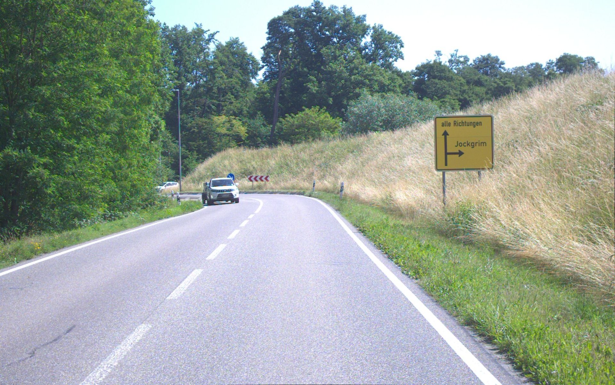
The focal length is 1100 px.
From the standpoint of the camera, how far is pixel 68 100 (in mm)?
34602

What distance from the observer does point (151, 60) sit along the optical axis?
139ft

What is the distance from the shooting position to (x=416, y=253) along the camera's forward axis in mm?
18438

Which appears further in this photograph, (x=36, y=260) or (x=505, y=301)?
(x=36, y=260)

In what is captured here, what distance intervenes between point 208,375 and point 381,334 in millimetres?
2520

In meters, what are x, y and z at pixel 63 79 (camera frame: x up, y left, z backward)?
(3.48, 7.77, -35.30)

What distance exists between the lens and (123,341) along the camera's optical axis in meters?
9.65

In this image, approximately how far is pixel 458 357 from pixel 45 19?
25534mm

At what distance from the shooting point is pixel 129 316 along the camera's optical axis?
11343 mm

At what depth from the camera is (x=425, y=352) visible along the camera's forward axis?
9.28 m

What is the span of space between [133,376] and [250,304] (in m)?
4.34

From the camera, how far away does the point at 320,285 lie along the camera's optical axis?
1448 centimetres

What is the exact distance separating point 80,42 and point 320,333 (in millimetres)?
22808

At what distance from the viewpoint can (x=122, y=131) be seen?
44.0 metres

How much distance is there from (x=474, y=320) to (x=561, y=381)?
11.7 feet

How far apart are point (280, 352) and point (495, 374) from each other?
1.87 m

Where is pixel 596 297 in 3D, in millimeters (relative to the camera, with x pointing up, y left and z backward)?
(-1192, -3203, -12074)

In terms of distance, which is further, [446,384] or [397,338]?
[397,338]

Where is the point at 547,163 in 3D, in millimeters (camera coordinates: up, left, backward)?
(525, -5022, -22726)

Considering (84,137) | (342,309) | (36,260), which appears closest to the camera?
(342,309)

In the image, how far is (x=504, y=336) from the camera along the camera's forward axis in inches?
377

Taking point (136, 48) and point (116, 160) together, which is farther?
point (116, 160)

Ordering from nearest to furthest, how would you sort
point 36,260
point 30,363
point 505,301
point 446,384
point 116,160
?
1. point 446,384
2. point 30,363
3. point 505,301
4. point 36,260
5. point 116,160
